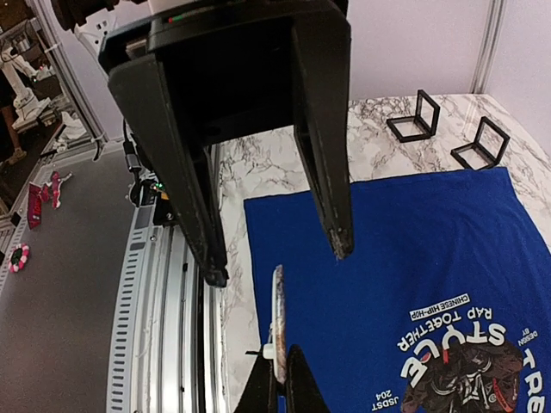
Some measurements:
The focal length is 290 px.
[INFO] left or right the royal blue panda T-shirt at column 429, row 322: Right
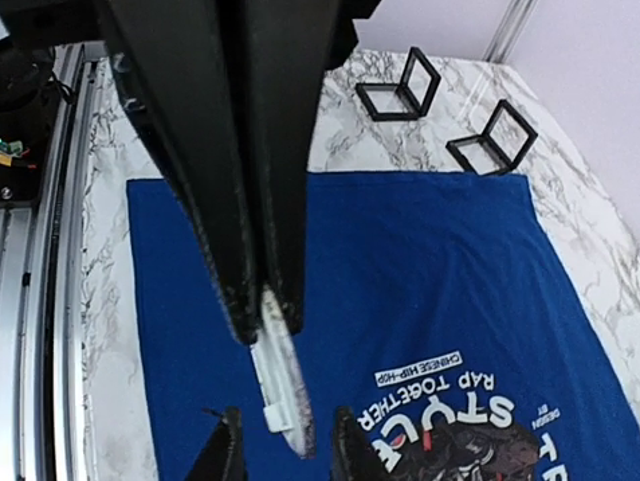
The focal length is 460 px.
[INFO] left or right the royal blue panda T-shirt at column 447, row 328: Right
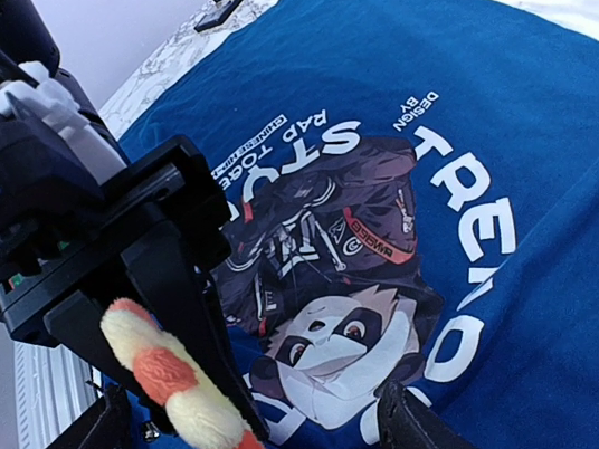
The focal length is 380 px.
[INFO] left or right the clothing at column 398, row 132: Right
